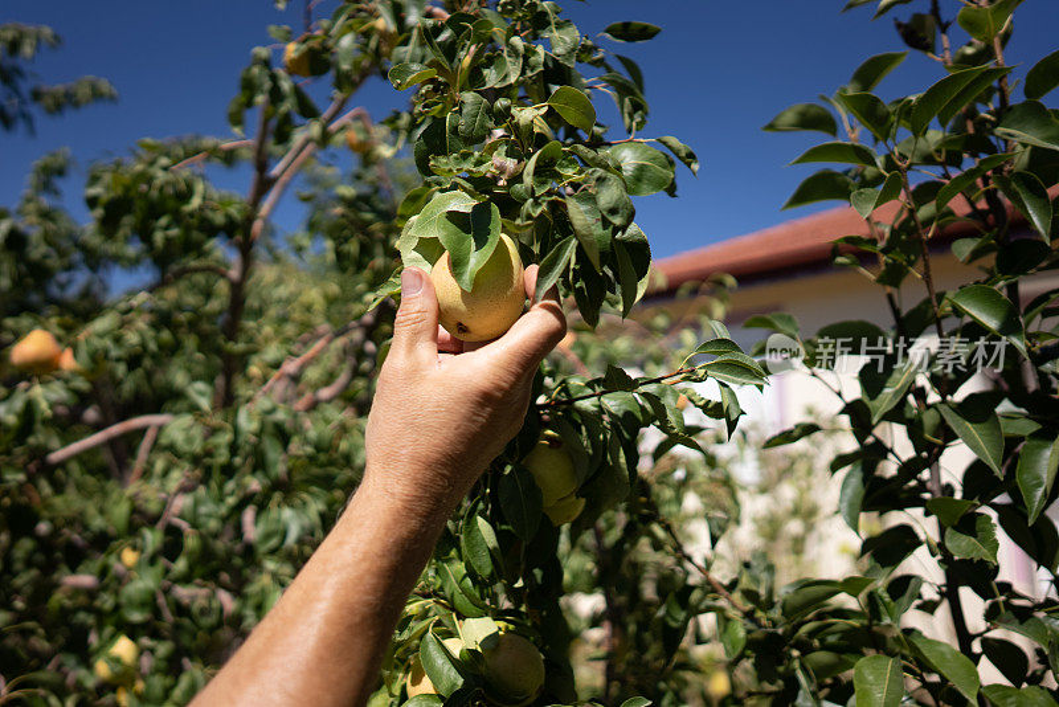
1. Can you tell how far the small pear seen at (552, 470) is from the camera?
Around 553 millimeters.
2. Report the depth value at the unripe green pear seen at (483, 295).
The depth is 489 millimeters.
3. Distance from camera: which is greater, the surface at (949, 350) or the surface at (547, 315)?
The surface at (949, 350) is further.
4. The small pear seen at (552, 470) from the unripe green pear seen at (483, 295), distance?
I'd say 142 millimeters.
